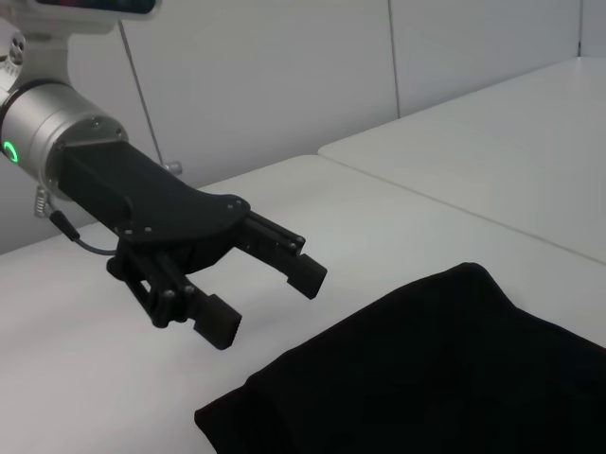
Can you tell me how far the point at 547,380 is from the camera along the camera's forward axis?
1.202ft

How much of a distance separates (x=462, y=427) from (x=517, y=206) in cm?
30.9

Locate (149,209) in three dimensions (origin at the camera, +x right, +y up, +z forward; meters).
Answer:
(-0.091, 0.011, 0.329)

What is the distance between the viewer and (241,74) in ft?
2.743

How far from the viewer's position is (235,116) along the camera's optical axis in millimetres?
855

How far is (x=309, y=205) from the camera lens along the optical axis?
685mm

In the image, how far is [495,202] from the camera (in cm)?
60.6

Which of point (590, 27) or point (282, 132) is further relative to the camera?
point (590, 27)

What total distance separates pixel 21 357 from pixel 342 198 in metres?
0.376

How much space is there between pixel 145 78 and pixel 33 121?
18.03 inches

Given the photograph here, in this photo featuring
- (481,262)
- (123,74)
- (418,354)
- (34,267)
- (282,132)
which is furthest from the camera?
(282,132)

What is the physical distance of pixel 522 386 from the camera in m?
0.365

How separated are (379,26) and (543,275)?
56.0 cm

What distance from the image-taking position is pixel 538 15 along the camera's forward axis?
100.9cm

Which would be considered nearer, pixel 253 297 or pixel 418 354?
pixel 418 354

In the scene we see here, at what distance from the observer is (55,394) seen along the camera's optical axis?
1.432ft

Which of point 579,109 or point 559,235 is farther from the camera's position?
point 579,109

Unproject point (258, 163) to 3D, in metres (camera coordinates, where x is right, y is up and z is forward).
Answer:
(-0.078, 0.103, 0.894)

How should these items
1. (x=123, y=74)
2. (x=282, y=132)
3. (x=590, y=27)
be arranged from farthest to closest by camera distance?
(x=590, y=27) > (x=282, y=132) > (x=123, y=74)

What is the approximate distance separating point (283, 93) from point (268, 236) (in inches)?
21.13

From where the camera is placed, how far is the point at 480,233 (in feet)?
1.817

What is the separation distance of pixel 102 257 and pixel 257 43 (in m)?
0.383

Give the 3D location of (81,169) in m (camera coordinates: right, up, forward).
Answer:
(-0.136, 0.035, 0.346)
